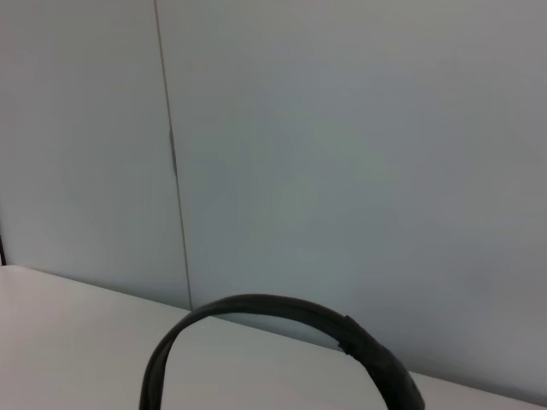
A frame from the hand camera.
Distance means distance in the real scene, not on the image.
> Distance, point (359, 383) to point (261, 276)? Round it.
About 0.16 m.
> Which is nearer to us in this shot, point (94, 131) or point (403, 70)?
Point (403, 70).
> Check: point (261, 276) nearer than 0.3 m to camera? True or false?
False.
